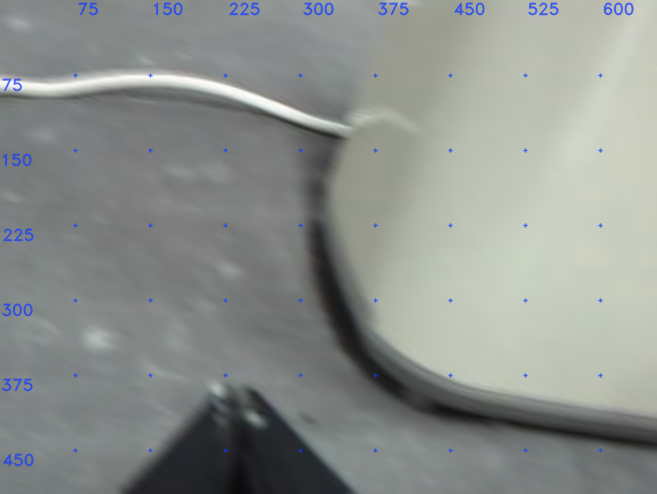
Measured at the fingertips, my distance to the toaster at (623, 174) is 0.17 metres.
